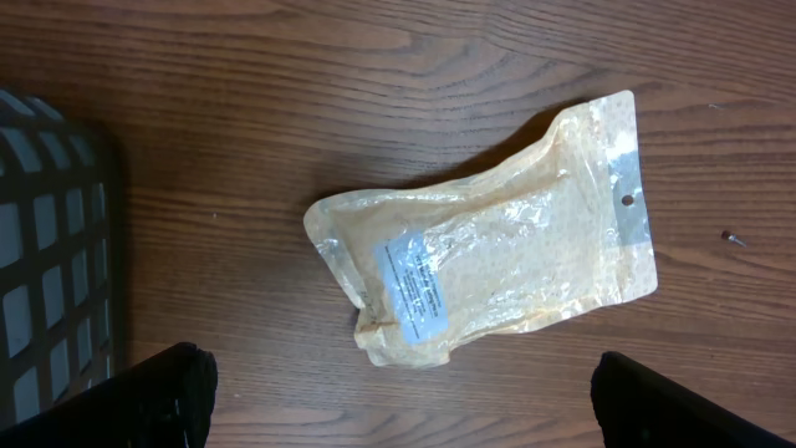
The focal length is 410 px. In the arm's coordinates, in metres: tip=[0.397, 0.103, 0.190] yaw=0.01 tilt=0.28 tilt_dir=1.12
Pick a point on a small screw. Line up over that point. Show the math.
Small screw: pixel (728, 235)
Spot straight below the gripper: (364, 224)
Error right in the picture: about 0.297 m
Error up in the picture: about -0.021 m
Picture right, in the arm's axes = (cos(yaw), sin(yaw)) = (cos(0.01), sin(0.01)) = (1.000, 0.010)
Picture up, in the arm's axes = (-sin(yaw), cos(yaw)) = (-0.010, 1.000)
Move = error right * picture right + error up * picture up = 0.297 * (1.000, 0.010) + (-0.021) * (-0.010, 1.000) = (0.297, -0.018) m
New position = tip + move = (0.397, 0.103) + (0.297, -0.018) = (0.694, 0.085) m
Length of the move = sqrt(0.297^2 + (-0.018)^2) = 0.298 m
Lined up to begin with (within 0.02 m)? 0.298 >= 0.02, so no
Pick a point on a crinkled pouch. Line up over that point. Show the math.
Crinkled pouch: pixel (499, 250)
Spot straight below the gripper: (364, 224)
Error right in the picture: about 0.090 m
Error up in the picture: about -0.020 m
Picture right, in the arm's axes = (cos(yaw), sin(yaw)) = (cos(0.01), sin(0.01)) = (1.000, 0.010)
Picture up, in the arm's axes = (-sin(yaw), cos(yaw)) = (-0.010, 1.000)
Move = error right * picture right + error up * picture up = 0.090 * (1.000, 0.010) + (-0.020) * (-0.010, 1.000) = (0.090, -0.019) m
New position = tip + move = (0.397, 0.103) + (0.090, -0.019) = (0.487, 0.084) m
Length of the move = sqrt(0.090^2 + (-0.019)^2) = 0.092 m
Lined up to begin with (within 0.02 m)? 0.092 >= 0.02, so no
